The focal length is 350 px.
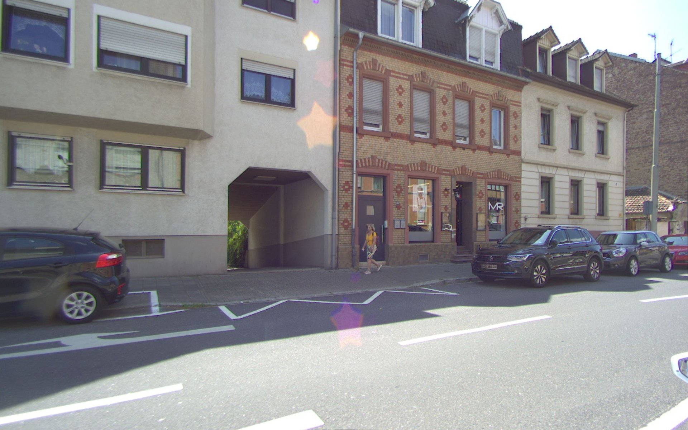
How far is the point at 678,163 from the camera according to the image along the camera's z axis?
84.9 feet

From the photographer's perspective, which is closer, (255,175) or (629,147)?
(255,175)

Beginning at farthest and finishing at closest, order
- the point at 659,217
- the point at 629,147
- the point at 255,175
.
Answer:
the point at 629,147 → the point at 659,217 → the point at 255,175

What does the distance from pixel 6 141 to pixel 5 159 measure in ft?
1.38

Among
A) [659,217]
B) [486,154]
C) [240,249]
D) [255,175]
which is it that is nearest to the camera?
[255,175]

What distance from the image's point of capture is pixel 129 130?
9153 mm

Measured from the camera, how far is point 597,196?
19.8 metres

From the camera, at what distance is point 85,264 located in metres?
5.66

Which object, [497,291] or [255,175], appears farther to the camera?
[255,175]

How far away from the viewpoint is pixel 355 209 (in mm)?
12449

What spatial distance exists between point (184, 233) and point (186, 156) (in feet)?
6.84

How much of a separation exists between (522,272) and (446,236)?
5.22 m

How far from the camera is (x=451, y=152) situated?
47.2 ft

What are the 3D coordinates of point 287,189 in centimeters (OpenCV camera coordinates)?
(-263, -120, 1572)

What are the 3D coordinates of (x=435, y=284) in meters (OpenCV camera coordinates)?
(2.54, 1.84, 10.09)

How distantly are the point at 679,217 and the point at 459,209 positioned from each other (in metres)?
19.4

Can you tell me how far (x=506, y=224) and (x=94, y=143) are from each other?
50.9ft

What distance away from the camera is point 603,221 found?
64.5 ft

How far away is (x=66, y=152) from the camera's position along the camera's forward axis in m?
8.74

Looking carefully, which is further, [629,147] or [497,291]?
[629,147]

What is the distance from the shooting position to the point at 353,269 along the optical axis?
11850 millimetres

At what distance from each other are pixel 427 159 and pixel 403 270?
14.9ft

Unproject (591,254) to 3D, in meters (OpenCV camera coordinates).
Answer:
(7.60, 1.11, 10.95)
